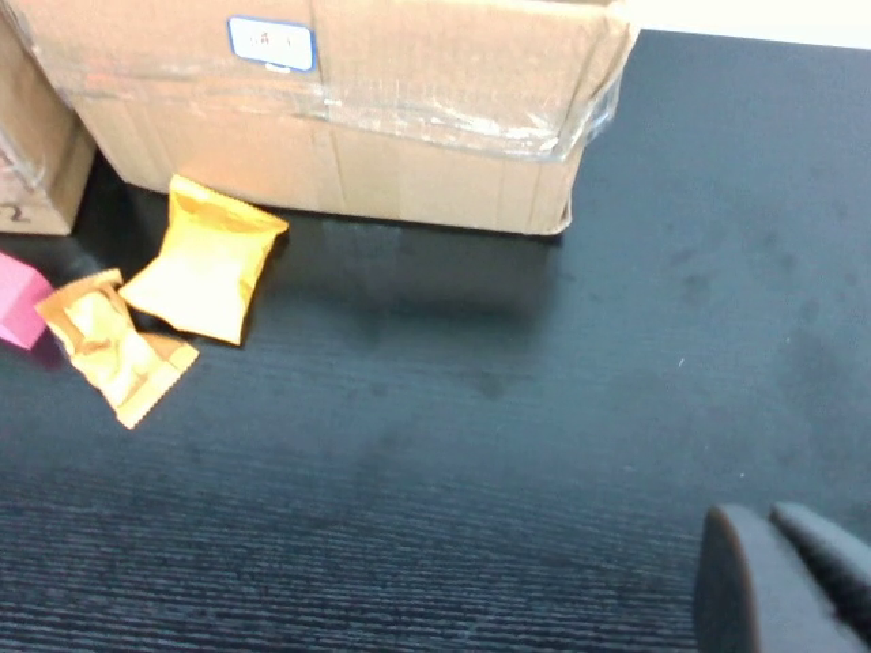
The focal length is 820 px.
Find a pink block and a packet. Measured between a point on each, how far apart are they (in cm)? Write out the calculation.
Pink block: pixel (25, 286), depth ≈ 47.0 cm
Packet: pixel (198, 285), depth ≈ 48.8 cm
Gap across the image ≈ 9.2 cm
Depth gap = 48.8 − 47.0 = 1.8 cm
Total distance = √(gap across the image² + depth gap²) = √(9.2² + 1.8²) = 9.4 cm
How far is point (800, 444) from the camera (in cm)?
47.3
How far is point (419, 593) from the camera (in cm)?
43.0
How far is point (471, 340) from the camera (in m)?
0.499
